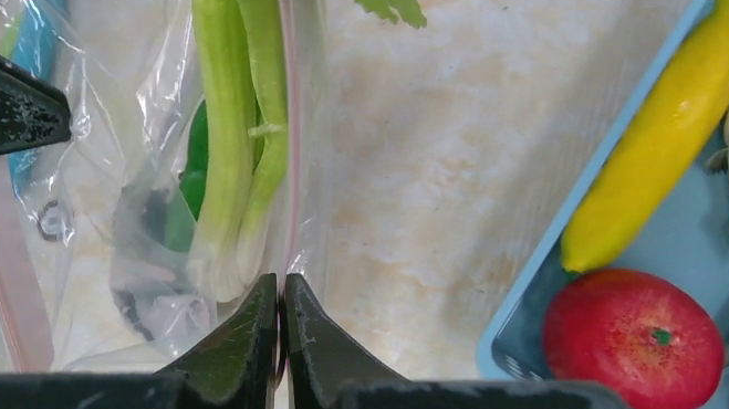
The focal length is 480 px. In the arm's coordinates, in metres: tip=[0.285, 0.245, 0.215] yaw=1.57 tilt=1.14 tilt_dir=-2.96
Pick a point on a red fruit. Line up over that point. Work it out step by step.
Red fruit: pixel (633, 341)
Going straight down, the gripper lands at: (389, 310)
Gap right in the image ≈ 0.124 m
Gap up in the image ≈ -0.019 m
Image right, in the arm's axes = (cos(yaw), sin(yaw)) = (cos(1.57), sin(1.57)) = (0.001, 1.000)
Image up, in the arm's axes = (-sin(yaw), cos(yaw)) = (-1.000, 0.001)
Move = gap right * image right + gap up * image up = 0.124 * (0.001, 1.000) + (-0.019) * (-1.000, 0.001) = (0.019, 0.124) m
Target = tip + move = (0.285, 0.245) + (0.019, 0.124) = (0.304, 0.369) m
Distance to move = sqrt(0.019^2 + 0.124^2) = 0.125 m
Already lined up (within 0.02 m)? 0.125 >= 0.02, so no
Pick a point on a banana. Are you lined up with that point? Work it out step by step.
Banana: pixel (666, 125)
Going straight down, the gripper lands at: (389, 310)
Gap right in the image ≈ 0.162 m
Gap up in the image ≈ 0.095 m
Image right, in the arm's axes = (cos(yaw), sin(yaw)) = (cos(1.57), sin(1.57)) = (0.001, 1.000)
Image up, in the arm's axes = (-sin(yaw), cos(yaw)) = (-1.000, 0.001)
Move = gap right * image right + gap up * image up = 0.162 * (0.001, 1.000) + 0.095 * (-1.000, 0.001) = (-0.095, 0.162) m
Target = tip + move = (0.285, 0.245) + (-0.095, 0.162) = (0.190, 0.407) m
Distance to move = sqrt((-0.095)^2 + 0.162^2) = 0.188 m
Lined up (within 0.02 m)? 0.188 >= 0.02, so no
